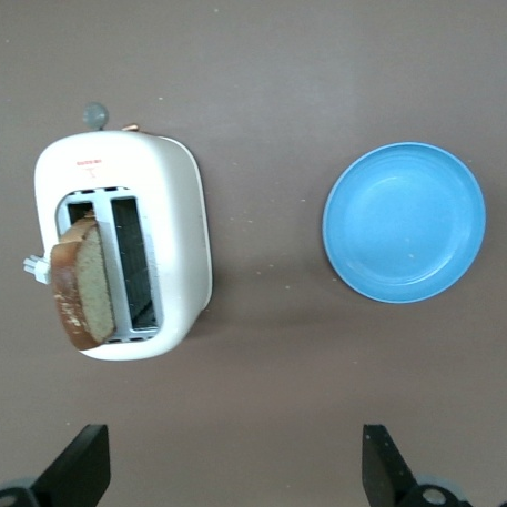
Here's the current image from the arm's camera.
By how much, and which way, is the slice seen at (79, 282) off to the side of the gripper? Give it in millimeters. left by 141 millimeters
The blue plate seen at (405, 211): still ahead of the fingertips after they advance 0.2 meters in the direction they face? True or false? true
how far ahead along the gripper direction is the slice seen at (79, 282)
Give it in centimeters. 18.8 centimeters
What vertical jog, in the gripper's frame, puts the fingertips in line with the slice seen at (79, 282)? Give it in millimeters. up by 37 millimeters
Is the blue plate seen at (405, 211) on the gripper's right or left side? right
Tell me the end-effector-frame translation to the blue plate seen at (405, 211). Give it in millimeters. right by 188 millimeters, up by 104 millimeters, forward by 388 millimeters
